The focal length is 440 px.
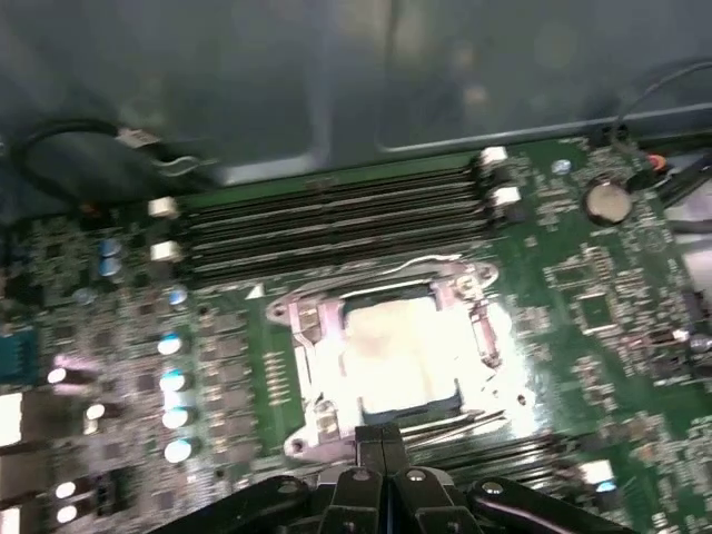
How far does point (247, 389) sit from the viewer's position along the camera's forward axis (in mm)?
177

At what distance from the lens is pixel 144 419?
0.177 metres

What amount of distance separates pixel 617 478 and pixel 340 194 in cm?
16.8

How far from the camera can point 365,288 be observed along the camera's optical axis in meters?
0.192

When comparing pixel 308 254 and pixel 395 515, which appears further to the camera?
pixel 308 254

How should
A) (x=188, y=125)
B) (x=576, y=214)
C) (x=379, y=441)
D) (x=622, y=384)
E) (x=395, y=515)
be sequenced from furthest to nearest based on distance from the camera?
(x=576, y=214)
(x=622, y=384)
(x=188, y=125)
(x=379, y=441)
(x=395, y=515)

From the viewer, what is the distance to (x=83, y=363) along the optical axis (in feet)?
0.598

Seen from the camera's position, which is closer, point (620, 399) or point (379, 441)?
point (379, 441)

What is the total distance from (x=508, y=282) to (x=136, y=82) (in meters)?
0.166

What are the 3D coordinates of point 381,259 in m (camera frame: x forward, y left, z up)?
(0.199, -0.012, 0.005)

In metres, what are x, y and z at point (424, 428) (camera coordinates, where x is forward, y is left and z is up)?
(0.177, -0.028, -0.063)

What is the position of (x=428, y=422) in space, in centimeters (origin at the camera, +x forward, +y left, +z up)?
(17.7, -3.0, -6.0)

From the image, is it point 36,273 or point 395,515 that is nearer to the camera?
point 395,515

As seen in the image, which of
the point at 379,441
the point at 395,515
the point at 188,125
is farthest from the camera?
the point at 188,125

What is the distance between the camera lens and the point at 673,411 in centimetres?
18.6

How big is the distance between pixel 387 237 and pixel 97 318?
0.431ft

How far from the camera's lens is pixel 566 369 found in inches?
7.45

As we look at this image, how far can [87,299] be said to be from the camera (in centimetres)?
18.9

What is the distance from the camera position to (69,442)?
0.567 feet

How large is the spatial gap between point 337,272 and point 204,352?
6.6 centimetres

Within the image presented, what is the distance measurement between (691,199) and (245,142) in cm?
23.0

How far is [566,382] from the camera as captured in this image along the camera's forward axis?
188 millimetres

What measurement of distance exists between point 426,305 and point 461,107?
85 millimetres
